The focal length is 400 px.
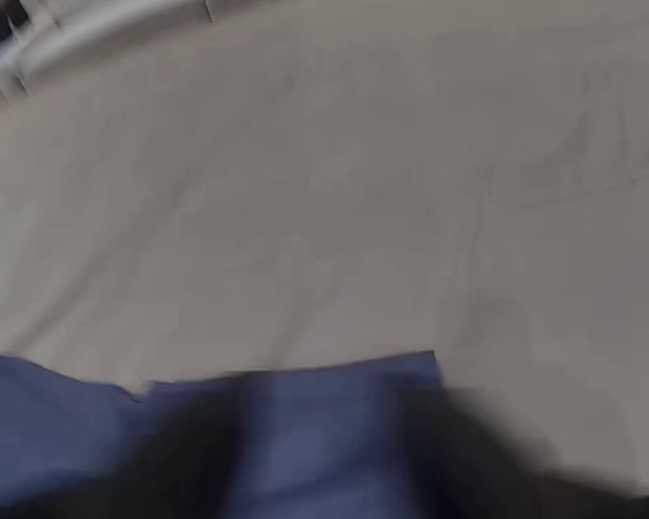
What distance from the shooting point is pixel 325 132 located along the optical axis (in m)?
0.352

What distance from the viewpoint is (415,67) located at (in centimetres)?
38.8

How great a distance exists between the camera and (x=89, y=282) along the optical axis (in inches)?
12.07

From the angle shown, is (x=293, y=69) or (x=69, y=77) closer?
(x=293, y=69)

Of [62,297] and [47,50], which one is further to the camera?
[47,50]

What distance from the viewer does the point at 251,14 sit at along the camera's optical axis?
57.7cm

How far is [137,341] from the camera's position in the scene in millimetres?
268

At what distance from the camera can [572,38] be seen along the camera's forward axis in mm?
372

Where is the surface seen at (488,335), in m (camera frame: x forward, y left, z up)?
(0.224, -0.095, -0.046)

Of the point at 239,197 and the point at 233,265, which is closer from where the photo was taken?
the point at 233,265

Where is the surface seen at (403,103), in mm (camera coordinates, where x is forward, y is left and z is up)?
(355, -76, 145)

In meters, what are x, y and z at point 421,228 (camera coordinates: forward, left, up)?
(0.274, -0.067, 0.020)

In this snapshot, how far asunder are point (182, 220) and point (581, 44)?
47.4 centimetres

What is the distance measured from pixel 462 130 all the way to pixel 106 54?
186.1 centimetres

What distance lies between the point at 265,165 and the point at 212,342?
164 mm

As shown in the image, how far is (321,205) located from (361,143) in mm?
74

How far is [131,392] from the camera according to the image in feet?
0.805

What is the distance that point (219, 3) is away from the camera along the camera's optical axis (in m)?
1.362

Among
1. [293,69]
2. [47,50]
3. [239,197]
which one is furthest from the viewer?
[47,50]

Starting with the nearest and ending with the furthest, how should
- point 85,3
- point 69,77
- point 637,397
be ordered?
1. point 637,397
2. point 69,77
3. point 85,3

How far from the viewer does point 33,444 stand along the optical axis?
21.6 centimetres

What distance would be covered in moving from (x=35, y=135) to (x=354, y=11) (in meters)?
0.523

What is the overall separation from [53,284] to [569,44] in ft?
1.962
